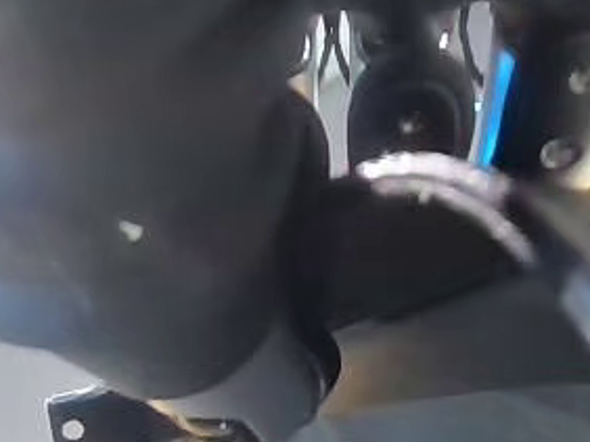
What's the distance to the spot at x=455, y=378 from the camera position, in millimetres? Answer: 102 millimetres
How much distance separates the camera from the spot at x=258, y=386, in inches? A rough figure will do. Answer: 4 inches
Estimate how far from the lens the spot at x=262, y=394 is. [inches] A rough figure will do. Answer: 4 inches
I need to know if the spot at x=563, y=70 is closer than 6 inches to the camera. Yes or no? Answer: yes
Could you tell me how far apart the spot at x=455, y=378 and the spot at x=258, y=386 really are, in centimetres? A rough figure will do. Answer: 3 centimetres
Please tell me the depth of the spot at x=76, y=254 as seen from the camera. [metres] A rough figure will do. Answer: 0.07 metres
